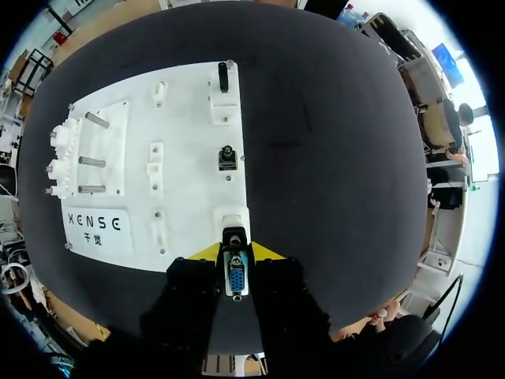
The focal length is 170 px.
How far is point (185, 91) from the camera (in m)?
0.17
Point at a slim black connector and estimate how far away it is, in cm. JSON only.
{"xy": [223, 76], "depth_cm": 12.6}
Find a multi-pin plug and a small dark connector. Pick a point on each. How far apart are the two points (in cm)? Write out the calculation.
Multi-pin plug: at (236, 278), depth ≈ 10.2 cm
Small dark connector: at (228, 151), depth ≈ 14.0 cm
Gap across the image ≈ 9.3 cm
Depth gap = 14.0 - 10.2 = 3.8 cm
Total distance = √(gap across the image² + depth gap²) = √(9.3² + 3.8²) = 10.0 cm
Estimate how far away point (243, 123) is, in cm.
17.9
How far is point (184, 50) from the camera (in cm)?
17.3
